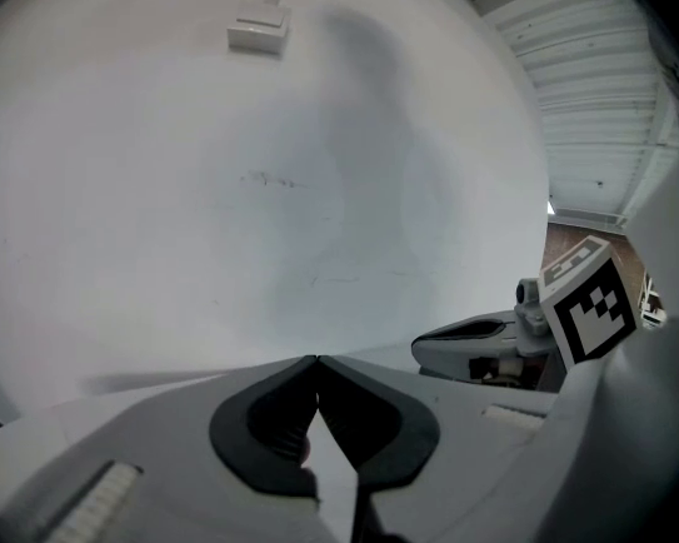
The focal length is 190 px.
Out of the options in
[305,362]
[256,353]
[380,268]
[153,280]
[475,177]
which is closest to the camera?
[305,362]

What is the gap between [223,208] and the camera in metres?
0.224

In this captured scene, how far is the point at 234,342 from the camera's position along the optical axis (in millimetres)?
273

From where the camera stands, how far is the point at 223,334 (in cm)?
26.2

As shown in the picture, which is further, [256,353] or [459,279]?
[459,279]

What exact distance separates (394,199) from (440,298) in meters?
0.301

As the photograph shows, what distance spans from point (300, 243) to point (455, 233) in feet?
1.321

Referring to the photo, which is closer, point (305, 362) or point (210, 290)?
point (305, 362)

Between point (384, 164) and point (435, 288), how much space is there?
0.321 meters

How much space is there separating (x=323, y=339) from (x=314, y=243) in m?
0.183

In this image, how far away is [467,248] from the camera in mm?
493

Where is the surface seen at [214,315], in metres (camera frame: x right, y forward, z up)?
(-0.192, 0.250, -0.071)

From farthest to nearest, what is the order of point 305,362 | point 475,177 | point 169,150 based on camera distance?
point 475,177 → point 169,150 → point 305,362

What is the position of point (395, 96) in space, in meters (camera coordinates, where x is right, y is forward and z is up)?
(0.125, 0.295, 0.348)

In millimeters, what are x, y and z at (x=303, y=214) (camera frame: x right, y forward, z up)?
(-54, 277, 87)

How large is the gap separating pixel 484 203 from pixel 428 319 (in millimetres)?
394

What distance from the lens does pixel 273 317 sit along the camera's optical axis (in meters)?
0.294

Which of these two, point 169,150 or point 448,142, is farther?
point 448,142

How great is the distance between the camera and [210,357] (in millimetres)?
260

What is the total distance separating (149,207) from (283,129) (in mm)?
224

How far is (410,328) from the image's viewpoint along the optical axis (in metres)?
0.454

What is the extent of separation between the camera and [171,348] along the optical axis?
0.227m

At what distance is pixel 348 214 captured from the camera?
31.0cm
